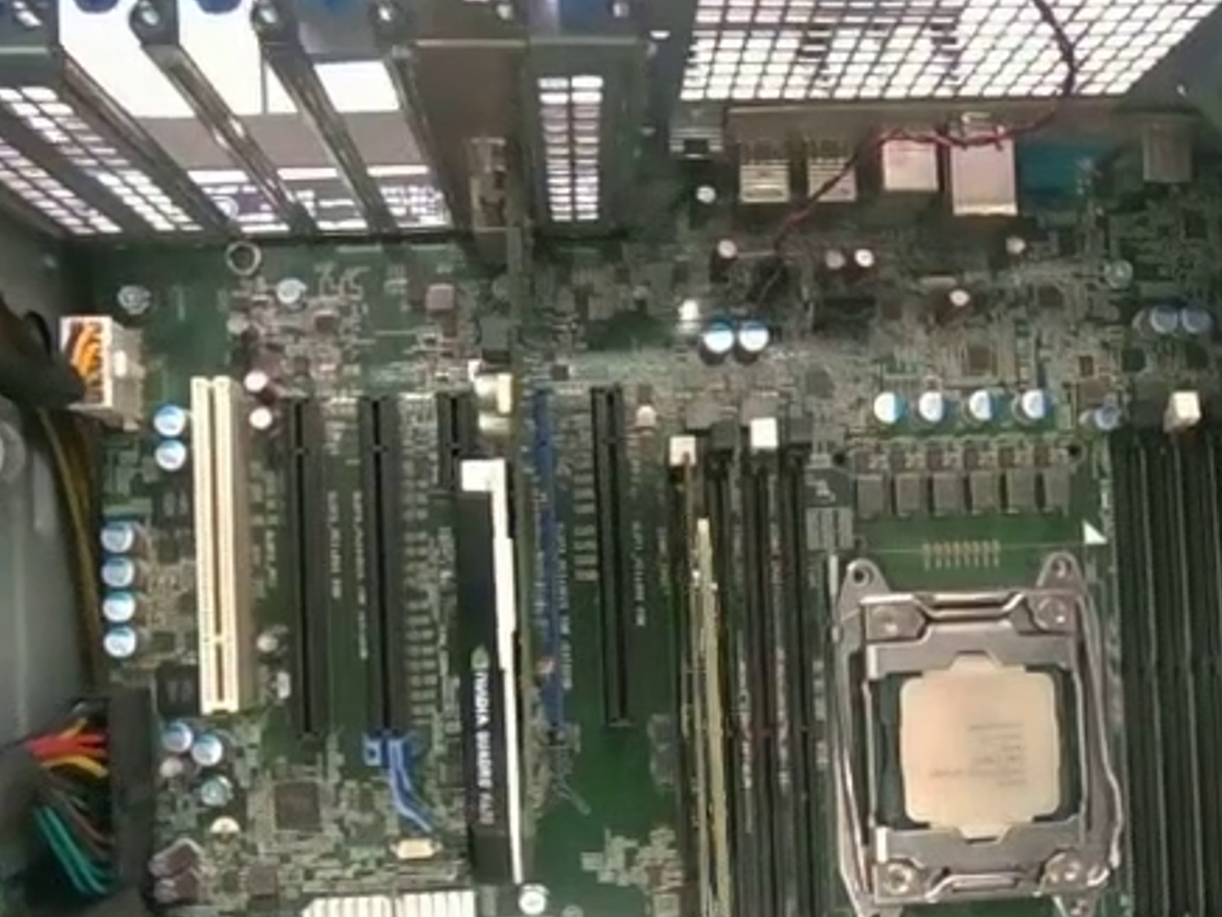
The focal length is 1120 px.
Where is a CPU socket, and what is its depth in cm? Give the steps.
Pixel: (976, 775)
Edges: (970, 593), (983, 899)
Size in the image = sqrt((983 - 970)^2 + (899 - 593)^2) = 306 px
Real size ≈ 8.2 cm
Depth = focal length * real size / size in the image = 1120 * 8.2 / 306 = 30.0 cm
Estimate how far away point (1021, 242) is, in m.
0.298
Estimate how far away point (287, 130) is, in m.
0.230
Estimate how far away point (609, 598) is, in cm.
28.9
